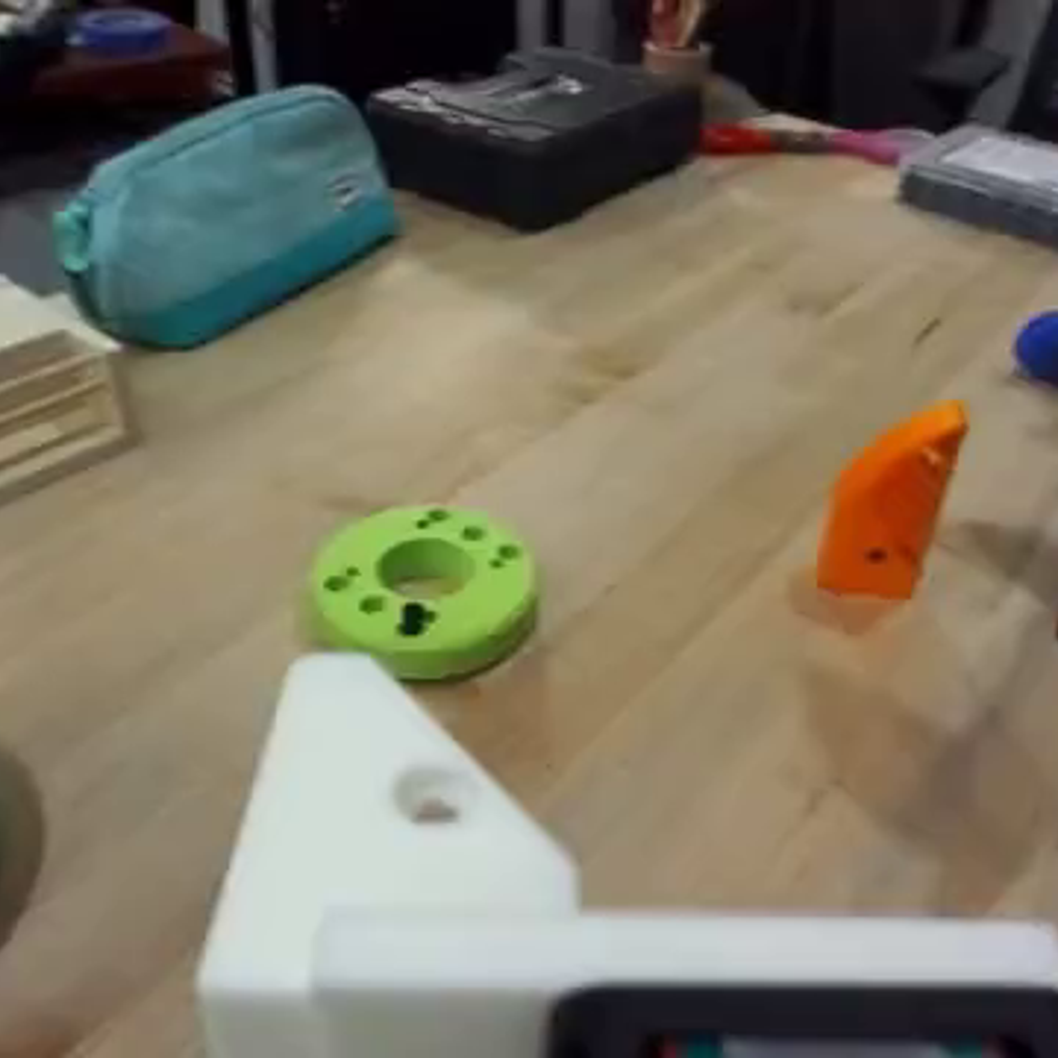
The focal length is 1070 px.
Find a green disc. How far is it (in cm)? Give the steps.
Position in the image: (401, 606)
Endpoints: (310, 592), (536, 592)
Size in pixels = 536 − 310 = 226 px
Actual size ≈ 8.6 cm
Distance from the camera = focal length × actual size / size in pixels = 1070 × 8.6 / 226 = 40.7 cm
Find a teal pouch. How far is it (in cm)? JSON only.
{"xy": [239, 207], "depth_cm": 60.7}
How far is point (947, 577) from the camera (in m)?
0.465
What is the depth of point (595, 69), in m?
0.862
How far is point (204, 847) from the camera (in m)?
0.337
